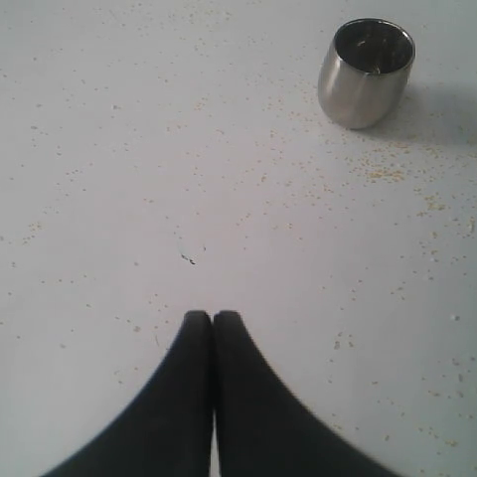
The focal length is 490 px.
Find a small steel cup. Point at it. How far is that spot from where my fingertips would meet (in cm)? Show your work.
Where the fingertips would meet: pixel (210, 346), depth ~ 12.0 cm
Small steel cup: pixel (363, 77), depth ~ 39.4 cm
Ahead = object depth - fingertip depth = 39.4 - 12.0 = 27.4 cm
Right of the fingertips ~ 12.6 cm
Down from the fingertips ~ -14.3 cm
Distance = sqrt(ahead**2 + right**2 + down**2) = sqrt(27.4**2 + 12.6**2 + (-14.3)**2) = 33.4 cm
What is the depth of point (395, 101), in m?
0.433
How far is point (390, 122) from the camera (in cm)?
46.3
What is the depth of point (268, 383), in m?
0.084
